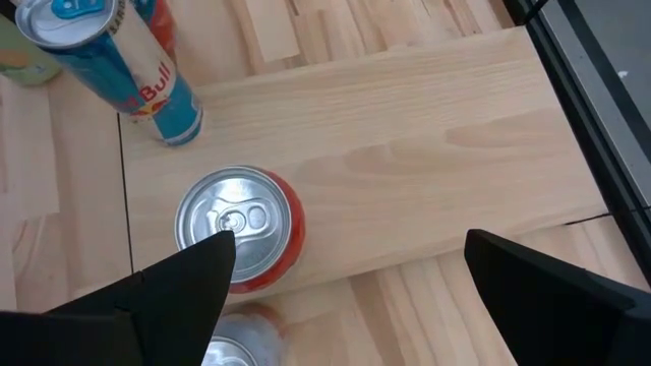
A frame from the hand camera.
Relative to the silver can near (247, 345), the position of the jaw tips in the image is higher.
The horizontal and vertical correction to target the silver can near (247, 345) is 5.3 centimetres to the left and 9.5 centimetres down.
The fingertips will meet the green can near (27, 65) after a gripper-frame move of 30.4 centimetres to the left, 5.3 centimetres up and 24.9 centimetres forward.
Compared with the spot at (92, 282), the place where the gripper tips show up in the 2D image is higher.
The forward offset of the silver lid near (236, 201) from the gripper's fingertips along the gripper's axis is 4.8 centimetres.
